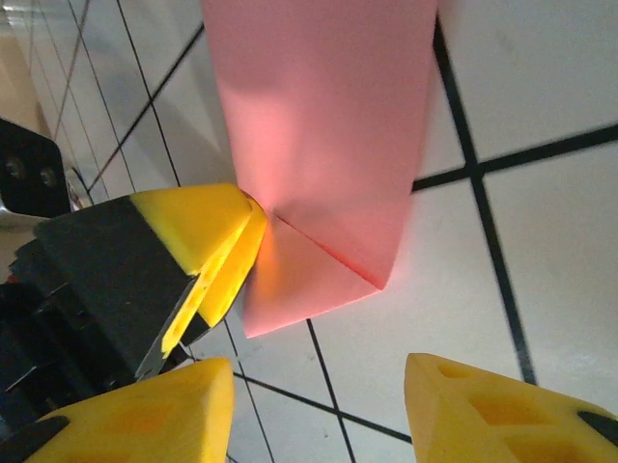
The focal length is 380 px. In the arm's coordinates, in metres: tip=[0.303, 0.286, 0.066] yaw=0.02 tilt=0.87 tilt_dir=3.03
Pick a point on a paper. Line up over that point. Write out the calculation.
Paper: at (323, 79)
Where the gripper would land: (439, 300)
Gap right in the picture ≈ -0.052 m
Gap up in the picture ≈ 0.068 m
Picture right, in the arm's axes = (cos(yaw), sin(yaw)) = (cos(0.02), sin(0.02)) = (1.000, 0.020)
Picture up, in the arm's axes = (-sin(yaw), cos(yaw)) = (-0.020, 1.000)
Move = gap right × picture right + gap up × picture up = -0.052 × (1.000, 0.020) + 0.068 × (-0.020, 1.000) = (-0.053, 0.067) m
New position = tip + move = (0.303, 0.286) + (-0.053, 0.067) = (0.250, 0.353) m
Distance to move = √((-0.053)² + 0.067²) = 0.085 m
Lined up to begin with (within 0.02 m)? 0.085 ≥ 0.02, so no
